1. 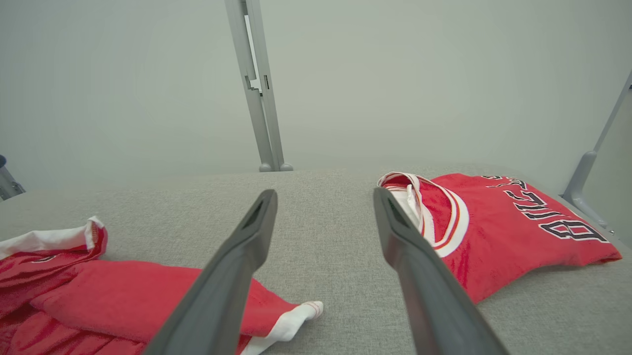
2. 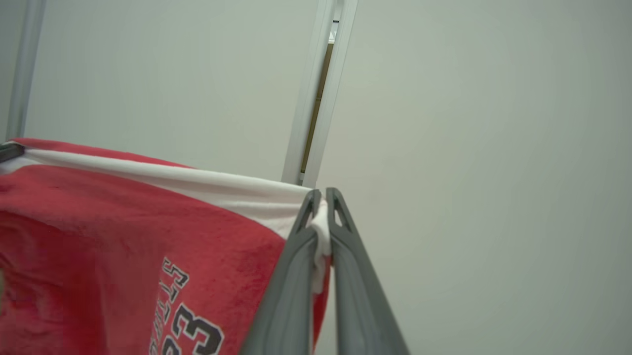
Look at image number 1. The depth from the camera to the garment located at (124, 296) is 187 mm.
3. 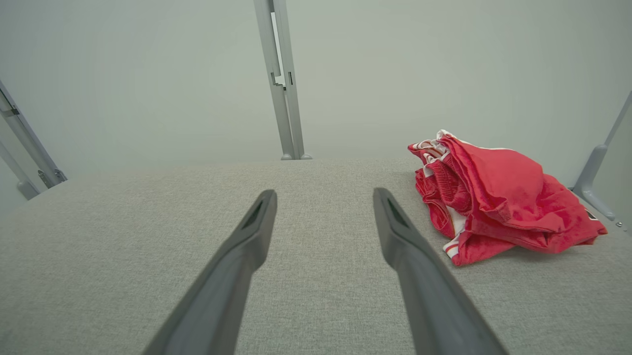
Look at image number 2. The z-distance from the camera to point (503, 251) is 453 mm.
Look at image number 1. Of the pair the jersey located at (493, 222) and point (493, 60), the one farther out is point (493, 60).
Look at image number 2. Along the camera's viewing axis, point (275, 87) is 546 mm out.
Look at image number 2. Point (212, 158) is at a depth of 584 mm.
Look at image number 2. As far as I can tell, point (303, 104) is 526 mm from the camera.
